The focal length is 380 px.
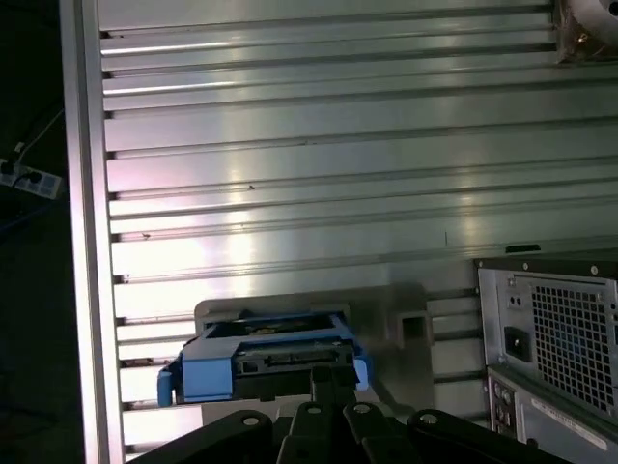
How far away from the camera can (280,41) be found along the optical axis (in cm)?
37.8

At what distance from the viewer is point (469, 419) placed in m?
0.36

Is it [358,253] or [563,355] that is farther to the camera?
[358,253]

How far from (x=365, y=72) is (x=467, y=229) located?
0.607ft

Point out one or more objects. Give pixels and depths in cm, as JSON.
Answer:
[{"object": "disk", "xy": [263, 357], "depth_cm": 21.2}]

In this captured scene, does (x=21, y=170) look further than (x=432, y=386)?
Yes

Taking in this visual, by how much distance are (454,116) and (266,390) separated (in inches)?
12.33

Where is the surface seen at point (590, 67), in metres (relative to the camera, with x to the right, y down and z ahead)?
(0.287, -0.171, 0.384)

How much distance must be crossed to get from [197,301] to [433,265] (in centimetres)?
22.9

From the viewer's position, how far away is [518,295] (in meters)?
0.32

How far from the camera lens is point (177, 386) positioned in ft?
0.68

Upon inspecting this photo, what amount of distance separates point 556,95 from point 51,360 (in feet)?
4.53

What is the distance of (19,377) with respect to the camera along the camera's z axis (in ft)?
3.75

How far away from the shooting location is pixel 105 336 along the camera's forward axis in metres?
0.36

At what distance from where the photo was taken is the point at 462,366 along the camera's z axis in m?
0.37

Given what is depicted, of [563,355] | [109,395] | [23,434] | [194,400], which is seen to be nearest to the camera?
[194,400]

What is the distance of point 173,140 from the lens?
371 mm

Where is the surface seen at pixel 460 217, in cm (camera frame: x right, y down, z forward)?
(15.0, -1.8, 37.4)
